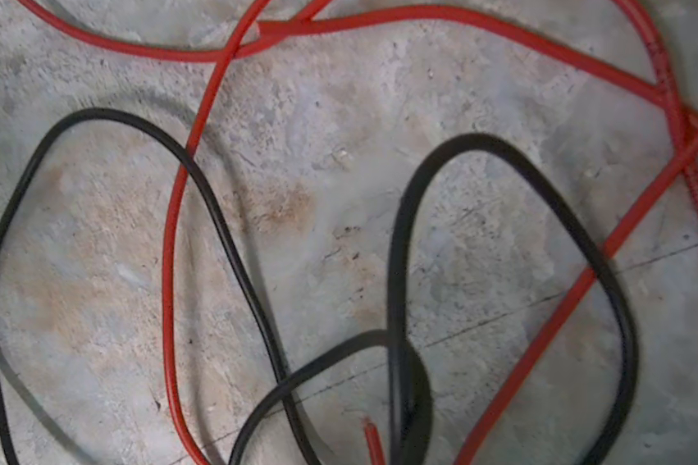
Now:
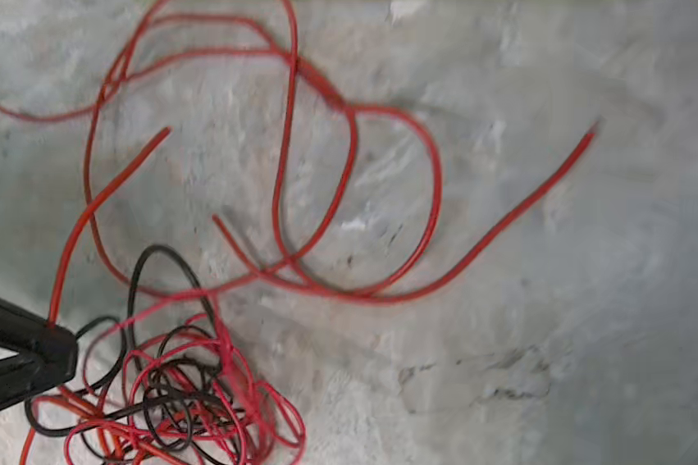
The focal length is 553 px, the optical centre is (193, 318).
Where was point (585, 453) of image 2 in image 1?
out of view
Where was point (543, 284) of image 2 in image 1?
out of view
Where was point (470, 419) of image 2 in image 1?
out of view
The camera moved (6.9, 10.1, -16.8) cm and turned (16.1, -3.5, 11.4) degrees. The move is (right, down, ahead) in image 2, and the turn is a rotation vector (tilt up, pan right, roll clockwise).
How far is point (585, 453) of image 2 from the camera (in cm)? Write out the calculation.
Same point in image 1: out of view, so can't triangulate
Depth by eye ≈ 21.3 cm
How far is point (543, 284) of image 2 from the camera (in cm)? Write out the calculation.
Same point in image 1: out of view, so can't triangulate
Depth by eye ≈ 23.3 cm
